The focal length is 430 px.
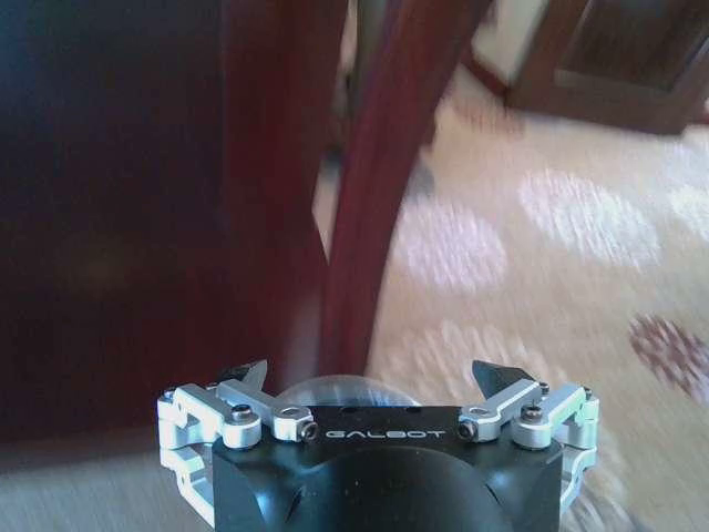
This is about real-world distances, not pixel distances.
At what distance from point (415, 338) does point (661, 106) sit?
1690 mm

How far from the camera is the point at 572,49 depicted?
1585 mm

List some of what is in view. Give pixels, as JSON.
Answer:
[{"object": "curved dark-red table leg", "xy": [371, 187]}]

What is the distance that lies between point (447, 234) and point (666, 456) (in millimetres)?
601

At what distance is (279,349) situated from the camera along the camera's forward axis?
652 millimetres

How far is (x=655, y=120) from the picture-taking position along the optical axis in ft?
5.882

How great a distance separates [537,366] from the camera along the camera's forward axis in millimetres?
824

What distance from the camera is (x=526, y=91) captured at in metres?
1.684

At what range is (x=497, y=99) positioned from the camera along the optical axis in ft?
5.821

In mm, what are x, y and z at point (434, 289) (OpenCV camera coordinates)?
(179, 43, 916)

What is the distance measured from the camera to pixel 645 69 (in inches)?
65.19

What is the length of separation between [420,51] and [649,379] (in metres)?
0.849

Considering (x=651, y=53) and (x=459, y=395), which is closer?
(x=459, y=395)

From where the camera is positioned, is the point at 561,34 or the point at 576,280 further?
the point at 561,34

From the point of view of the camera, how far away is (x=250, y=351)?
0.646 meters

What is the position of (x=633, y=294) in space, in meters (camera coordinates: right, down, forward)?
(0.682, 0.060, 1.036)

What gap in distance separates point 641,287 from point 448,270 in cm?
51.3

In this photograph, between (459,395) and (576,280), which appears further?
(576,280)
